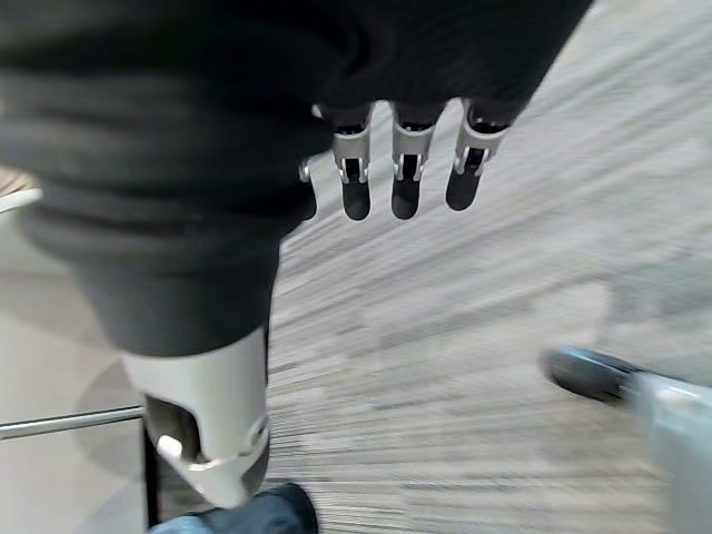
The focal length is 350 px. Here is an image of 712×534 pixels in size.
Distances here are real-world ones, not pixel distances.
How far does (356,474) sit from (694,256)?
712 mm

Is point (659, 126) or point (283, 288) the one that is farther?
point (283, 288)

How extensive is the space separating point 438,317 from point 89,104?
69.6 cm

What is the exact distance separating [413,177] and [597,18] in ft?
2.198

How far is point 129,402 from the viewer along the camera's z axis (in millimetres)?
1170

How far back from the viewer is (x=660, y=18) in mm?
514

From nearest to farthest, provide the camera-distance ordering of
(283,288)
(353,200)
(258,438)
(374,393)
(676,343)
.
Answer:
1. (258,438)
2. (353,200)
3. (676,343)
4. (374,393)
5. (283,288)

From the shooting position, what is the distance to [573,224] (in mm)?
567

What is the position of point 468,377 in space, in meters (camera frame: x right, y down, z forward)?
(0.239, 0.175, 0.652)

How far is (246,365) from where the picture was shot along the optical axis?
6.6 cm

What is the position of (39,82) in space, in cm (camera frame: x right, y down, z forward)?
(-3.4, -2.2, 3.9)

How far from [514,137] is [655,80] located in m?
0.199

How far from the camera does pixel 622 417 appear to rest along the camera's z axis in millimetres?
514

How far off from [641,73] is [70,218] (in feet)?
2.469

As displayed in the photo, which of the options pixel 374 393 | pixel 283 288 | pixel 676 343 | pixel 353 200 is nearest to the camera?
pixel 353 200

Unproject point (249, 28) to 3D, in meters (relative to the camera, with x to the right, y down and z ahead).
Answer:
(-0.011, -0.031, 0.043)

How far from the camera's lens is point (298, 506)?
81.1 cm

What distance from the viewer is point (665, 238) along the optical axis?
1.633ft

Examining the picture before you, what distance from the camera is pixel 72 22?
0.117 feet

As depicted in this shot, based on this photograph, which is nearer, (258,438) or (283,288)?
(258,438)

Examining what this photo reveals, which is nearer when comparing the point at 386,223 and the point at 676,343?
the point at 676,343

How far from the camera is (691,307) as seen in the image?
477 millimetres

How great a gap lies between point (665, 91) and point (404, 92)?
0.688 metres
